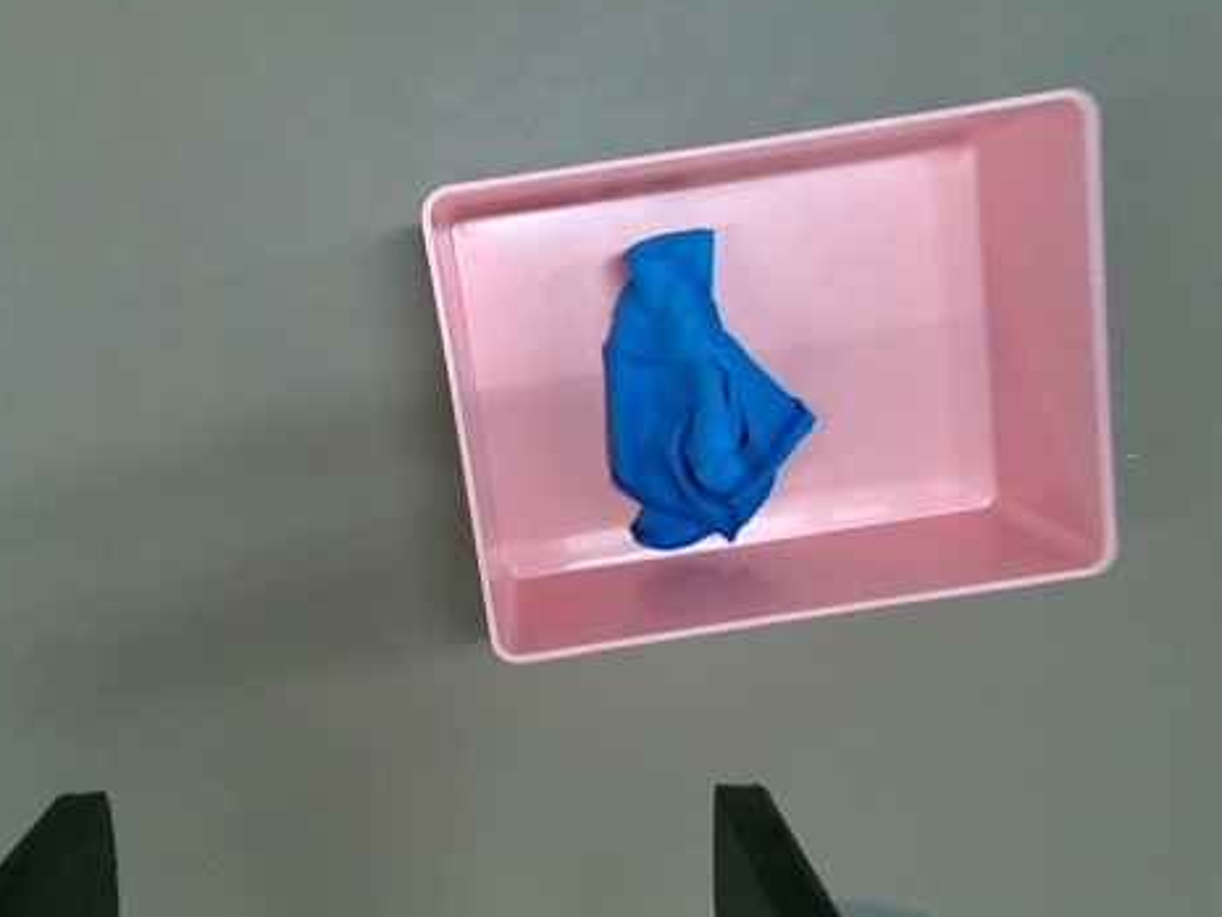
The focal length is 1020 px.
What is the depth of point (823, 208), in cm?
57.7
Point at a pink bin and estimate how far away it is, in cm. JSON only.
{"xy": [910, 274], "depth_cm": 58.4}
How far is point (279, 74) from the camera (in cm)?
55.9
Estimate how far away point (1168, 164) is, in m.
0.57
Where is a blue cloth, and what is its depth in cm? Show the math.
Position in the image: (705, 426)
Endpoints: (679, 232), (727, 538)
Apparent size = √((727 - 679)² + (538 - 232)²) = 310 px
True size ≈ 17.6 cm
Distance from the camera = focal length · true size / apparent size = 1020 · 17.6 / 310 = 57.9 cm
